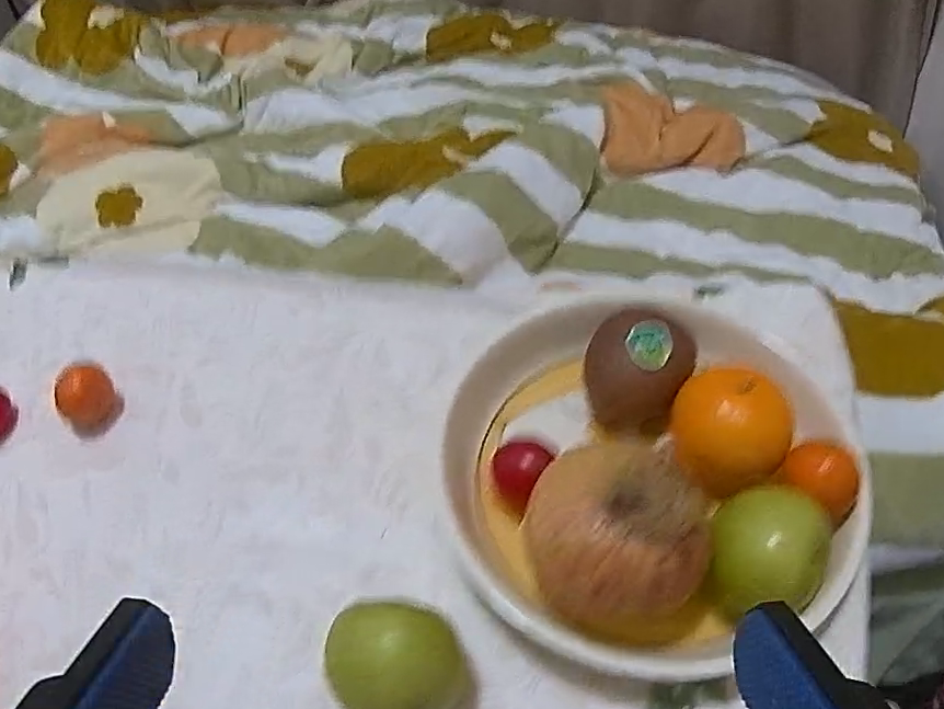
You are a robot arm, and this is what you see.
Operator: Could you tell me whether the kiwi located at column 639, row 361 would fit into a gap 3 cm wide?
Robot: No
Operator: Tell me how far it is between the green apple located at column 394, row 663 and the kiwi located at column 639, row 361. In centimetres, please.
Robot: 17.0
